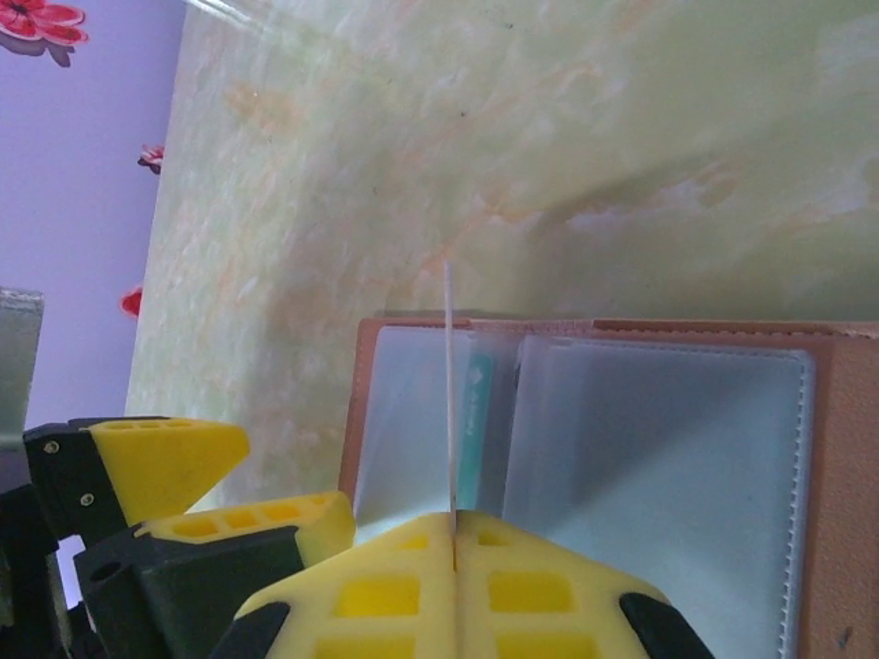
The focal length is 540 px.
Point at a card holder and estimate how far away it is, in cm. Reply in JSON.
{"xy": [661, 453], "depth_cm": 11.0}
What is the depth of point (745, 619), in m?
0.094
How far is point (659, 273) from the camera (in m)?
0.119
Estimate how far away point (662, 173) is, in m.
0.122
